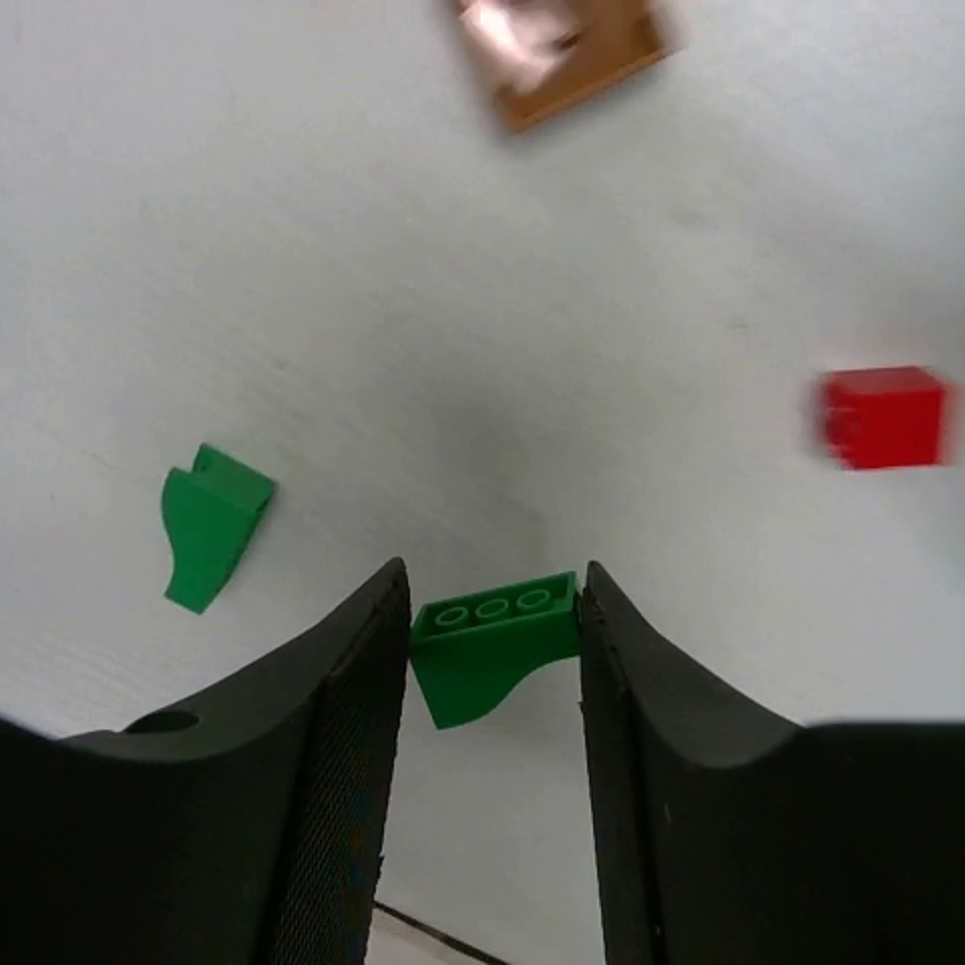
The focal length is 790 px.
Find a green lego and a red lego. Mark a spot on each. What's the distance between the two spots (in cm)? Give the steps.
Green lego: at (481, 642), depth: about 14.1 cm
Red lego: at (883, 417), depth: about 15.1 cm
Difference in the image plane: about 8.7 cm
Depth difference = 15.1 - 14.1 = 1.0 cm
Distance = sqrt(difference in the image plane^2 + depth difference^2) = sqrt(8.7^2 + 1.0^2) = 8.8 cm
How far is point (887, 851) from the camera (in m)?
0.031
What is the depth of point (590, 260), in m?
0.157
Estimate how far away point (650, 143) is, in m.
0.148
